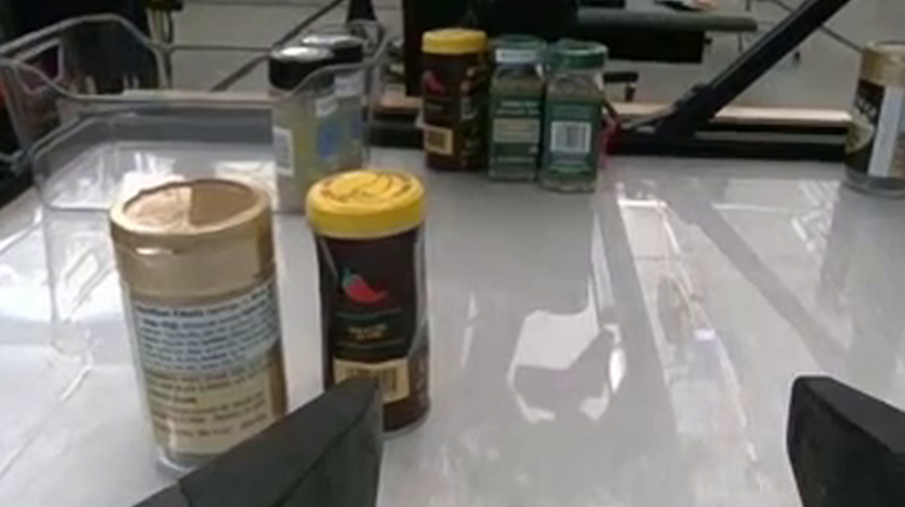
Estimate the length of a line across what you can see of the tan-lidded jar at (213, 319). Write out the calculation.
Actual size ≈ 5.5 cm
Edges: (129, 332), (278, 310)
Size in pixels = √((278 - 129)² + (332 - 310)²) = 151 px
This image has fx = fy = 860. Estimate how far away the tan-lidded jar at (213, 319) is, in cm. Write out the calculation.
Depth = focal length · actual size / size in pixels = 860 · 5.5 / 151 = 31.3 cm
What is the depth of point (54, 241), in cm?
55.4
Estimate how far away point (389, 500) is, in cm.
34.4
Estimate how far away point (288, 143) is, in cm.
58.7
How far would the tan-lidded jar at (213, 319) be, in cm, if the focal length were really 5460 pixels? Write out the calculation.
Depth = focal length · actual size / size in pixels = 5460 · 5.5 / 151 = 198.9 cm
